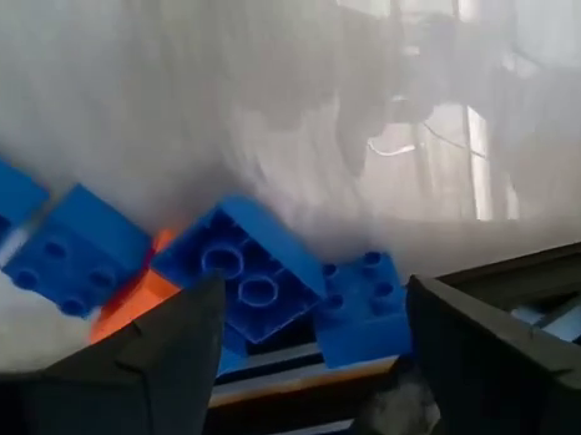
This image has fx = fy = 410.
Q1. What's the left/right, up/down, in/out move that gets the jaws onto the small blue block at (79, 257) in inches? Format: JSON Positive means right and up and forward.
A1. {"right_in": -2.8, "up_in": 0.2, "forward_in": 0.5}

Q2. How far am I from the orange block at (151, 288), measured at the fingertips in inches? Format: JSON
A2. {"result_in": 1.9}

